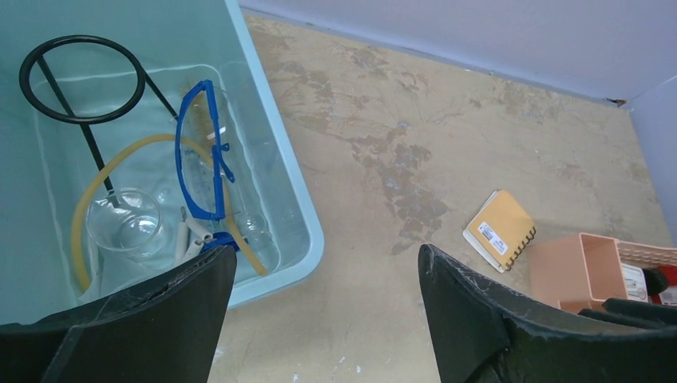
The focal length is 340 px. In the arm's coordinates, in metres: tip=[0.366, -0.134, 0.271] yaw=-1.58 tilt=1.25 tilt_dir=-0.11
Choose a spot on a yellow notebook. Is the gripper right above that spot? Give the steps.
Yellow notebook: at (499, 231)
Going straight down, the gripper lands at: (284, 286)
Error right in the picture ≈ 0.322 m
Error up in the picture ≈ 0.109 m
Picture right, in the arm's axes = (cos(yaw), sin(yaw)) = (cos(-1.58), sin(-1.58)) = (-0.009, -1.000)
Picture up, in the arm's axes = (-sin(yaw), cos(yaw)) = (1.000, -0.009)
Move = error right × picture right + error up × picture up = 0.322 × (-0.009, -1.000) + 0.109 × (1.000, -0.009) = (0.106, -0.323) m
New position = tip + move = (0.366, -0.134) + (0.106, -0.323) = (0.472, -0.457) m
Distance to move = √(0.106² + (-0.323)²) = 0.340 m
Lined up (within 0.02 m)? 0.340 ≥ 0.02, so no
